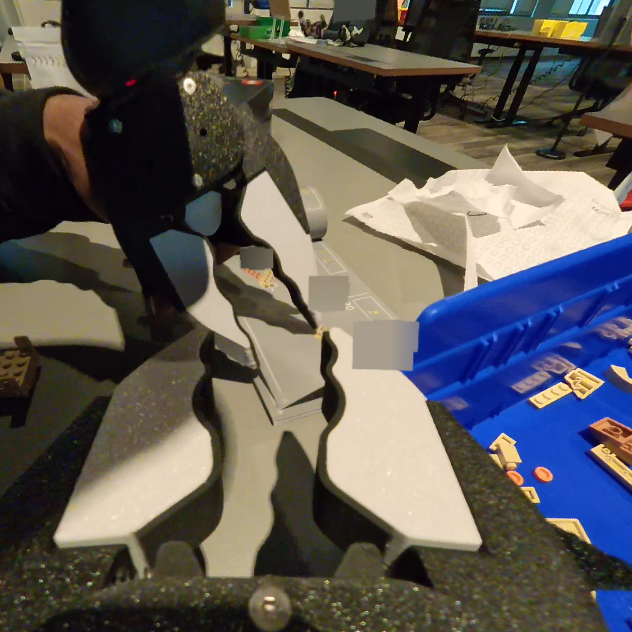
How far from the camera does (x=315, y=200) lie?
0.360 meters

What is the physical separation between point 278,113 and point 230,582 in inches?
34.43

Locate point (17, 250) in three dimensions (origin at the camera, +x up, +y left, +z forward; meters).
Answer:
(0.060, 0.280, 0.312)

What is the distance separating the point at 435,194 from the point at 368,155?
0.266 metres

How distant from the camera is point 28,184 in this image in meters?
0.220

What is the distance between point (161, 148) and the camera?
0.178 m

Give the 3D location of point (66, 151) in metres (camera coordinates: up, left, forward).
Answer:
(0.093, 0.145, 0.203)

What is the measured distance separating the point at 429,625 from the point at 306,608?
0.016 metres

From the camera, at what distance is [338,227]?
0.413 meters

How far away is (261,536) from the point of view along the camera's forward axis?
155 mm

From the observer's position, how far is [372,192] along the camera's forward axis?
50.3 centimetres

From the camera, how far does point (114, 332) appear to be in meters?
0.245

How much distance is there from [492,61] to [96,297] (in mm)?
6612

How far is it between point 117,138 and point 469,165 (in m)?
0.572

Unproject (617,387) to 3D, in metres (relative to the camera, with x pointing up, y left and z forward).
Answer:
(-0.050, -0.192, 0.262)

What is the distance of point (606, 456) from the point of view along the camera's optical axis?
0.691 ft

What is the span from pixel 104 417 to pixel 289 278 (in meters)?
0.146

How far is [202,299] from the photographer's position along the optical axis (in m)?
0.193
